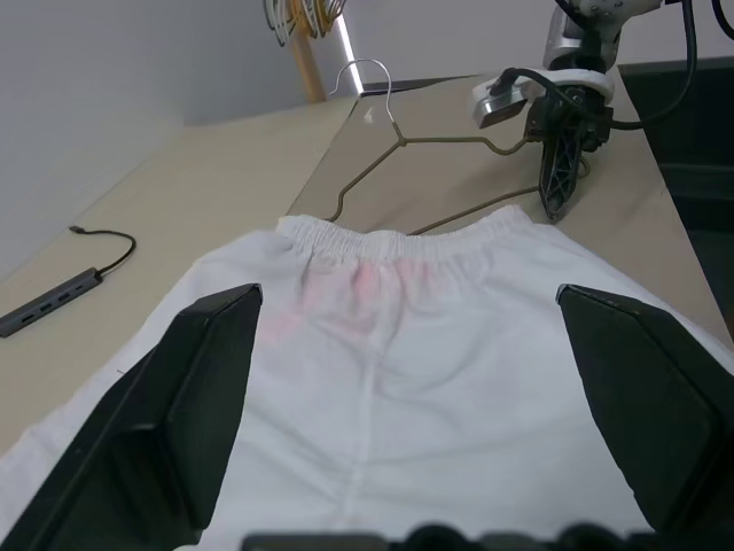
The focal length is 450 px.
Question: What's the distance to the point at (x=415, y=502) from the camera position? No need to be exact.
Answer: 27cm.

Question: Depth to the point at (x=218, y=459), please. No need to be exact.
Answer: 8cm.

Question: Does the camera see the point at (x=681, y=489) from a shorter distance than the point at (x=520, y=433)?
Answer: Yes.

Question: I want to know how far the point at (x=494, y=216) is from the camera. No need to be exact.
Answer: 40cm.

Question: Give me the direct distance from the point at (x=305, y=281) to the point at (x=218, y=459). No need to be exact.
Answer: 35cm.

